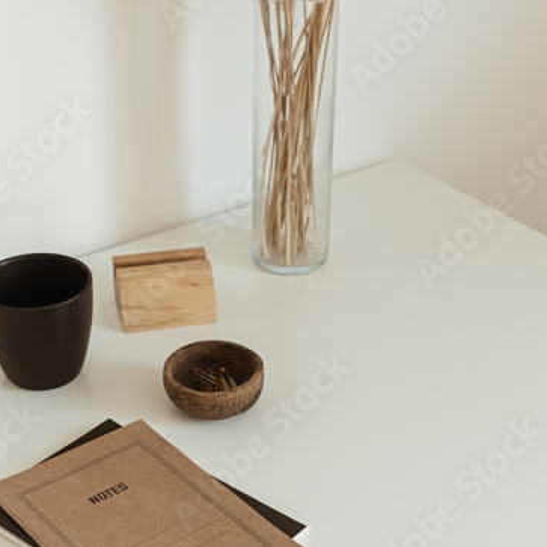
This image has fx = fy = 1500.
* **distance the small wooden bowl @ (x=211, y=360) to the wooden box @ (x=165, y=290) (cm):** 10
* **the black mug distance from lens (cm):** 119
* **the small wooden bowl depth (from camera) (cm):** 124
